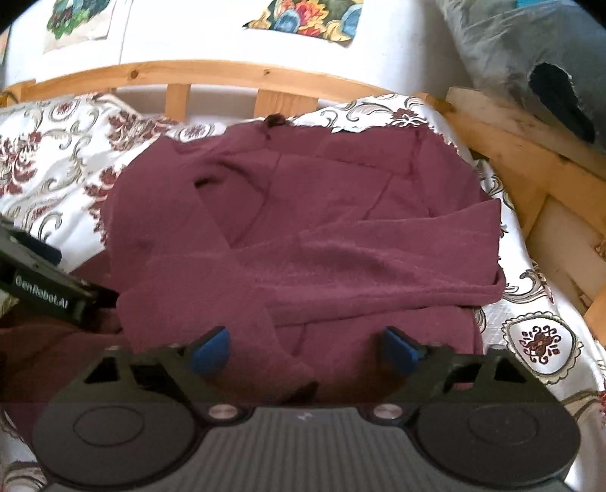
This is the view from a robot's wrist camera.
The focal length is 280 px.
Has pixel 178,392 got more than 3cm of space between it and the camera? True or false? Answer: True.
